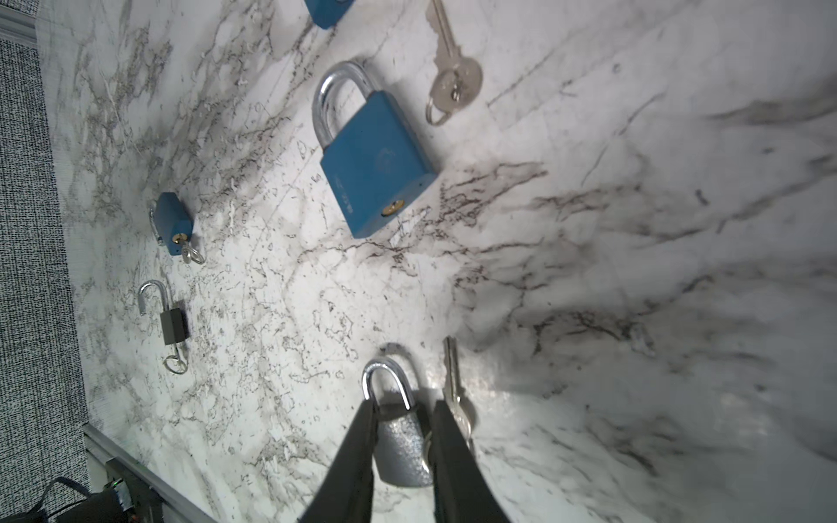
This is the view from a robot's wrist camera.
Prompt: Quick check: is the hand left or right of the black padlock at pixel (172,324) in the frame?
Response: right

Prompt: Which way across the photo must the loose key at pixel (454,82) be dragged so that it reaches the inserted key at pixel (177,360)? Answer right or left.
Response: left

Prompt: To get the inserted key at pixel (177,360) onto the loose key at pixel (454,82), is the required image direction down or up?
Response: up

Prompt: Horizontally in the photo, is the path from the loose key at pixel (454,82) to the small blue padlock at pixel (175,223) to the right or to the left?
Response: left

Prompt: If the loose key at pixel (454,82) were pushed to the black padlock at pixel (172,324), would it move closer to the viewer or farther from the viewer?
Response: farther

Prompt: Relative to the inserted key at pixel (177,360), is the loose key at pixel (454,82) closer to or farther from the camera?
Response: closer

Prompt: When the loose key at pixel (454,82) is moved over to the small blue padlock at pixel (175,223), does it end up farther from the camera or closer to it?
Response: farther

